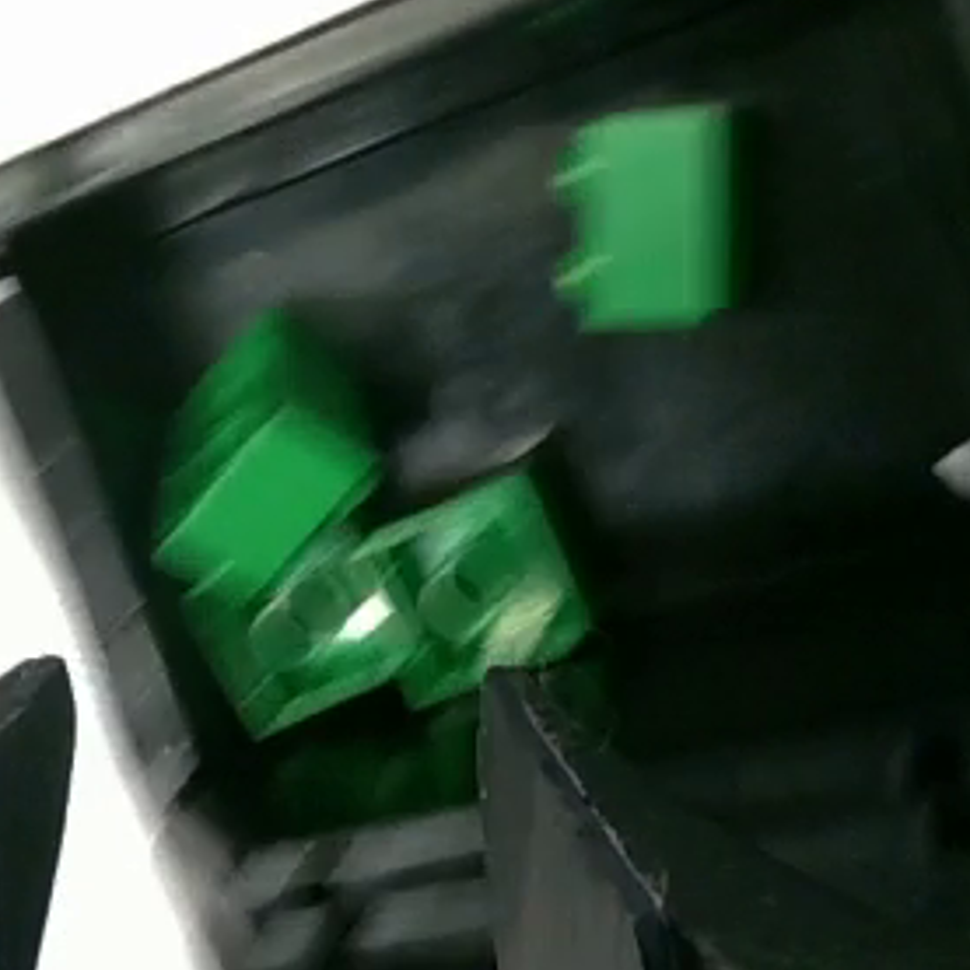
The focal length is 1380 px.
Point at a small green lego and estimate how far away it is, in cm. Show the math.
Position in the image: (646, 180)
Opposite edges: (644, 113), (644, 327)
Span in pixels = 327 - 113 = 214 px
True span: about 3.3 cm
Distance from the camera = focal length * true span / span in pixels = 1380 * 3.3 / 214 = 21.3 cm
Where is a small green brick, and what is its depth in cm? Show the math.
Position in the image: (481, 569)
Opposite edges: (409, 616), (565, 553)
Span in pixels = sqrt((565 - 409)^2 + (616 - 553)^2) = 168 px
True span: about 3.0 cm
Distance from the camera = focal length * true span / span in pixels = 1380 * 3.0 / 168 = 24.6 cm
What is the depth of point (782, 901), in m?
0.084
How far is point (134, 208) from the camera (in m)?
0.256
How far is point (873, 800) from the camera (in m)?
0.181
